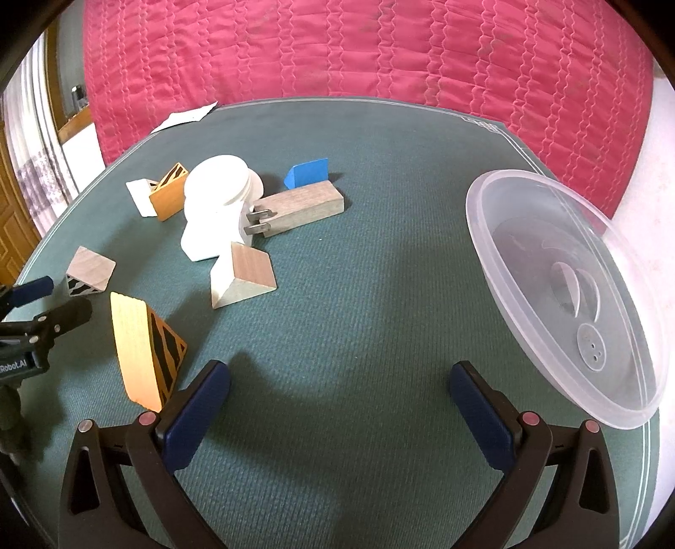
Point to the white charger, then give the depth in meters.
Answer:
(213, 211), 0.150 meters

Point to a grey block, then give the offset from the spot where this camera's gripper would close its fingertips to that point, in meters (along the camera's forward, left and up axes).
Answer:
[304, 207], offset (0.037, 0.024, 0.088)

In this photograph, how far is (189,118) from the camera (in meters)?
0.401

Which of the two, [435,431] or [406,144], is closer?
[435,431]

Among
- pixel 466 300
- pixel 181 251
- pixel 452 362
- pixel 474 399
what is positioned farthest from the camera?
pixel 181 251

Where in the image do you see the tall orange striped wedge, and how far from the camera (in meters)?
(146, 346), 0.089 meters

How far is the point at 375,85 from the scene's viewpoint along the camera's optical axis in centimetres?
40.6

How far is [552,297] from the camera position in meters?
0.137

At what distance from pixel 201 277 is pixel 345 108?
372 mm

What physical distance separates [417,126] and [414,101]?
0.597 ft

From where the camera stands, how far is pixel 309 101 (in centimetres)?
39.8

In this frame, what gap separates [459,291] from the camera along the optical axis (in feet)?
0.467

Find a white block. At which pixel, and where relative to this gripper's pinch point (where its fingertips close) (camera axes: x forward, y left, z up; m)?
[139, 194], offset (0.039, 0.174, 0.116)

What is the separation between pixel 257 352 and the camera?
0.396ft

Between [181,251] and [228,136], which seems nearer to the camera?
[181,251]

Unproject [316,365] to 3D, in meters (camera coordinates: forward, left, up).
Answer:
(0.117, 0.010, -0.037)

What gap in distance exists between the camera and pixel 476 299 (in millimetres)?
139

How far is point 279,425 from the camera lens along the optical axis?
0.100 metres

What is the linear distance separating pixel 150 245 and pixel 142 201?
4.8cm

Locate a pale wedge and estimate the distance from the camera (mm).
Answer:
[245, 275], 130 mm

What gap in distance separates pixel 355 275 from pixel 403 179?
120mm

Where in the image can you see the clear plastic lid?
(565, 287)

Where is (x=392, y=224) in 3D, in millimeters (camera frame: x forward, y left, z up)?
(177, -38, 43)
